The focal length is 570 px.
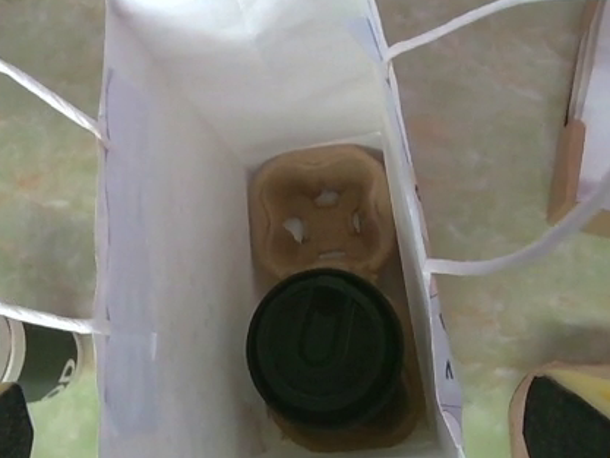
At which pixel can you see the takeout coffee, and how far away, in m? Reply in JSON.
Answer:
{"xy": [325, 344], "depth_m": 0.321}

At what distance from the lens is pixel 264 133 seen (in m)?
0.396

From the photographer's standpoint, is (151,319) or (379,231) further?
(379,231)

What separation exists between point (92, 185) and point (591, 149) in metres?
0.423

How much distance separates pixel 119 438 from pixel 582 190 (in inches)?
14.09

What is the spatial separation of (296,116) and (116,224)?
17.6cm

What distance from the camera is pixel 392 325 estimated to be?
1.076 feet

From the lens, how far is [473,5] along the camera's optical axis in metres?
0.495

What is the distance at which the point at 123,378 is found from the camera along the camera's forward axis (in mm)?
216

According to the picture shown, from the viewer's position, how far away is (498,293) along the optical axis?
43.6 centimetres

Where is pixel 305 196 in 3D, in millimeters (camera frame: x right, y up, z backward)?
(-1, 26, -462)

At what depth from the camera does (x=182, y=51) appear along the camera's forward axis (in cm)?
28.1

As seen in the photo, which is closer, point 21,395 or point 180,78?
point 21,395

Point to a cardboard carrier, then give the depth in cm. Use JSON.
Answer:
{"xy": [322, 204], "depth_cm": 46.5}

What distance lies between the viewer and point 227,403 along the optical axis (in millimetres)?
328

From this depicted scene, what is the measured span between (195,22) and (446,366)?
0.186m

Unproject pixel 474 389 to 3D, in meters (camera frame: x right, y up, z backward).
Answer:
(0.120, -0.114, -0.424)

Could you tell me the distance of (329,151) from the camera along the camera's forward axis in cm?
43.6

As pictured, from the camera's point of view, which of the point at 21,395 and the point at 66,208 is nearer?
the point at 21,395
